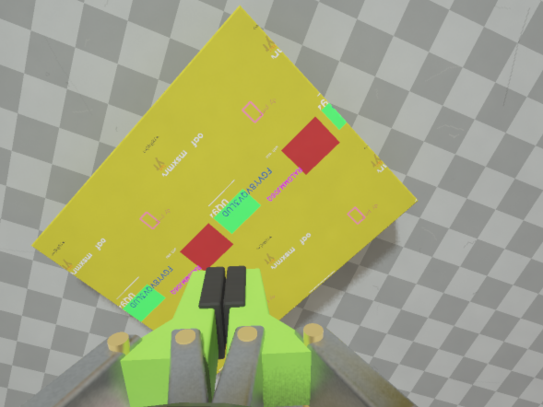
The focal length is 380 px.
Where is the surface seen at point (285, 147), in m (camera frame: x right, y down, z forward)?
(0.007, -0.028, 0.191)

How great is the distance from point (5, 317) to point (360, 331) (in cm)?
25.2

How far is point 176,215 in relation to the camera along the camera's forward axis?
0.200 m

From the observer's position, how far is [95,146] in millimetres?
222

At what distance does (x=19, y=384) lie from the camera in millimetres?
277

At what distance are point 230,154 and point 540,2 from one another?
0.191 meters

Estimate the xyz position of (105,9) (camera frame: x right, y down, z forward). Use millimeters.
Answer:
(-87, -102, 198)

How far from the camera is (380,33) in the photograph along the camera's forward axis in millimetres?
211

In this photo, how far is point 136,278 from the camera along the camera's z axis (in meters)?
0.211

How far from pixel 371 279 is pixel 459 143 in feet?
0.349

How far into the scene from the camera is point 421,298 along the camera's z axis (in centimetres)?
27.4

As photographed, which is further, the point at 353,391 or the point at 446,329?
the point at 446,329

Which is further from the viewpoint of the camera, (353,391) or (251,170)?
(251,170)

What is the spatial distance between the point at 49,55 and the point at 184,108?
89mm

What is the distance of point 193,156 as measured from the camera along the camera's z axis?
18.9 cm

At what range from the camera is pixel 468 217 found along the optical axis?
0.254 m

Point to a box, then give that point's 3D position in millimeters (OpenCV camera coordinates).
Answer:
(227, 186), at (-23, -9, 196)

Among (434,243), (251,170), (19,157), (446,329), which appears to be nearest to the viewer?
(251,170)
